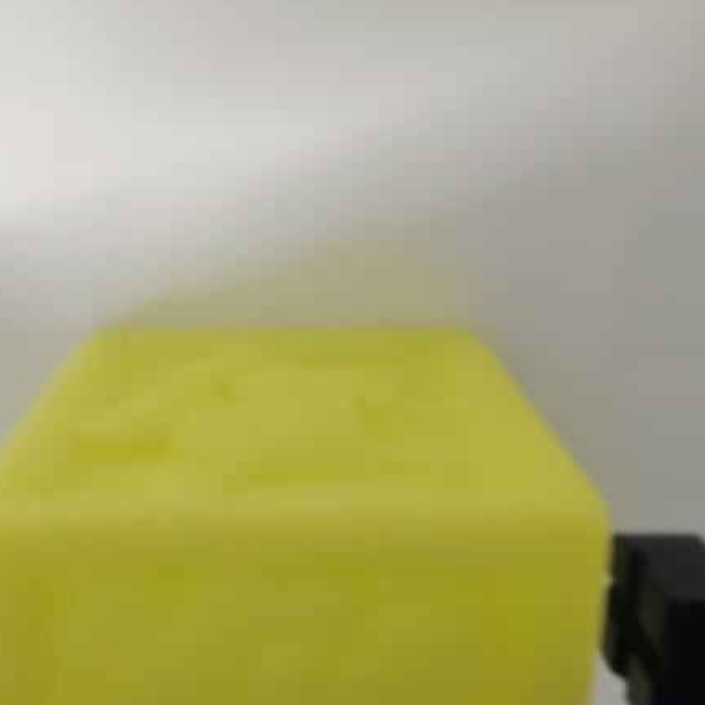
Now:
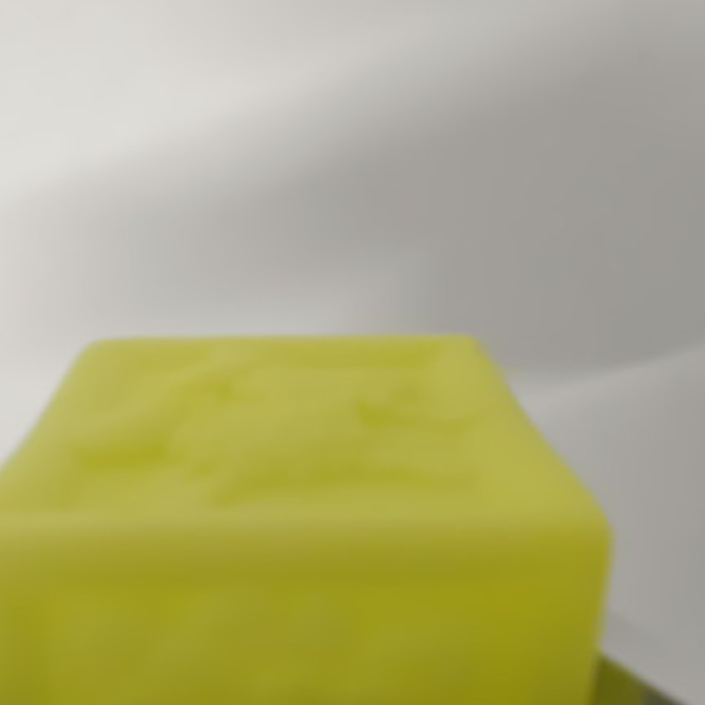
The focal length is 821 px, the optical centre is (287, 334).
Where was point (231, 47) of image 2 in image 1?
[183, 10]
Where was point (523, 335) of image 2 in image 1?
[670, 487]
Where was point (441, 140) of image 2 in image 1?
[545, 171]
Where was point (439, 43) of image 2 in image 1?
[548, 2]
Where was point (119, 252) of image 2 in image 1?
[1, 355]
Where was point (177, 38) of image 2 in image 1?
out of view
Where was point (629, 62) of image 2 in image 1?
out of view
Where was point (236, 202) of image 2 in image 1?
[195, 274]
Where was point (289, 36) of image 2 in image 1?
out of view
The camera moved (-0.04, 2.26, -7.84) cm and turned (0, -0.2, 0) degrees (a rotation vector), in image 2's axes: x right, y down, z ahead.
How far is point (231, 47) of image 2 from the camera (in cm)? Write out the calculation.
In image 1: (183, 10)
Lens distortion: small
Without the rotation = (183, 10) rotated by (0, 0.2, 0) degrees = (186, 10)
Disparity in x = 186 - 231 = -45 px
Pixels from centre = 186 - 287 = -101 px
Depth = (focal length * move right - pixels from centre * move ahead) / disparity = (821 * (-0.04) - (-101) * (-7.84)) / (-45) = (-32.84 - 791.84) / (-45) = -824.68 / (-45) = 18.3 cm
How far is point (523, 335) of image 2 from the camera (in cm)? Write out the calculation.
In image 1: (670, 487)
Lens distortion: small
Without the rotation = (670, 487) rotated by (0, 0.2, 0) degrees = (673, 487)
Disparity in y = 487 - 335 = 152 px
Pixels from centre = 487 - 334 = 153 px
Depth = (focal length * move down - pixels from centre * move ahead) / disparity = (821 * 2.26 - 153 * (-7.84)) / 152 = (1855.46 - (-1199.52)) / 152 = 3054.98 / 152 = 20.1 cm
